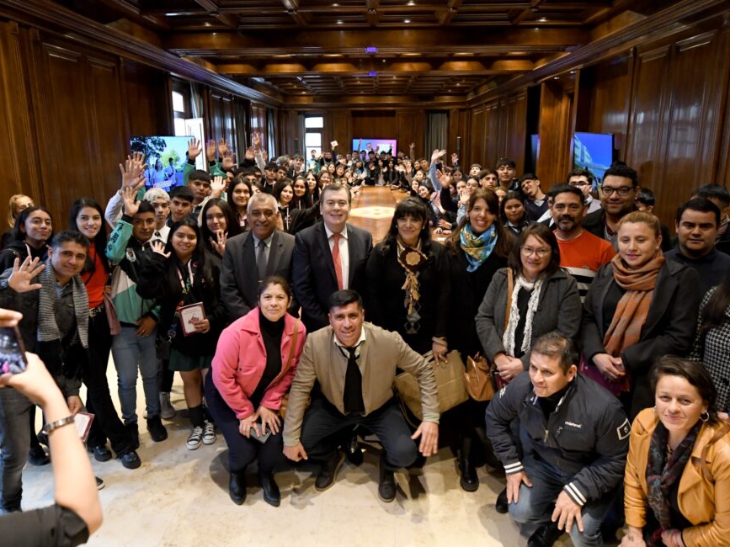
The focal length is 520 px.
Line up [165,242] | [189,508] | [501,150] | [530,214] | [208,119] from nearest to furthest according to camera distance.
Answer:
[189,508]
[165,242]
[530,214]
[208,119]
[501,150]

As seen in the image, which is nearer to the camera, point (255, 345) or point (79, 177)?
point (255, 345)

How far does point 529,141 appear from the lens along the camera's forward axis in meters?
10.7

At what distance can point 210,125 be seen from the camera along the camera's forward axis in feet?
33.6

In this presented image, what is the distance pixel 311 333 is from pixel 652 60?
561 cm

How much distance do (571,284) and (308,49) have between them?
20.6 feet

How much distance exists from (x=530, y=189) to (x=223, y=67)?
24.1 ft

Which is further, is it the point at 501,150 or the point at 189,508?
the point at 501,150

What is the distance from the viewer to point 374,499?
278 centimetres

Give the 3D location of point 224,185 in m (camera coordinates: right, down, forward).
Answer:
(-1.38, -0.86, 5.07)

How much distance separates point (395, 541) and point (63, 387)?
1.80 meters

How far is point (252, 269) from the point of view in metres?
3.17

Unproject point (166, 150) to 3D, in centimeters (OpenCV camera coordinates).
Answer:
(-276, -171, 719)

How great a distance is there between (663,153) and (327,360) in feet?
16.4

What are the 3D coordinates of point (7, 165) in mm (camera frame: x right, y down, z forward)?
(-3118, -945, 4497)

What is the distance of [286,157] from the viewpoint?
9.96 m

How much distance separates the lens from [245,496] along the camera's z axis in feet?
9.11

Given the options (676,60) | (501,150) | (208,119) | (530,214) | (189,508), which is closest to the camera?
(189,508)

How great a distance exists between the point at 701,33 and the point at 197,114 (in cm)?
780

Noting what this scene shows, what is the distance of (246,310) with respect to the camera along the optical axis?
308cm

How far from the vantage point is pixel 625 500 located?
2089 millimetres

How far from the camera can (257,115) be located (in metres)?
14.6

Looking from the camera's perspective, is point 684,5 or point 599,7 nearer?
point 684,5
